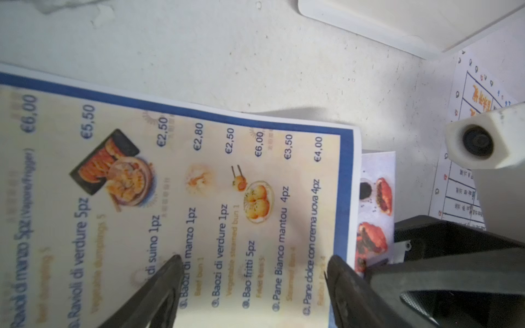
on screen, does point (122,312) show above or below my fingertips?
below
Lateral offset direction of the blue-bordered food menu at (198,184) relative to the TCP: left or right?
left
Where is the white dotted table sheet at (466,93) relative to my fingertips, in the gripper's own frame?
right 9.3 inches / up 2.3 inches / forward 6.1 inches
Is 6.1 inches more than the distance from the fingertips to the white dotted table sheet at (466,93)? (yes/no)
no
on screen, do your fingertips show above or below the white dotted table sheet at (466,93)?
below
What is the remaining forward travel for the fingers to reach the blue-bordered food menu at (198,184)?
about 0.8 inches
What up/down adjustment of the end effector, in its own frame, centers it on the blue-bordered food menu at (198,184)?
up 1.3 inches
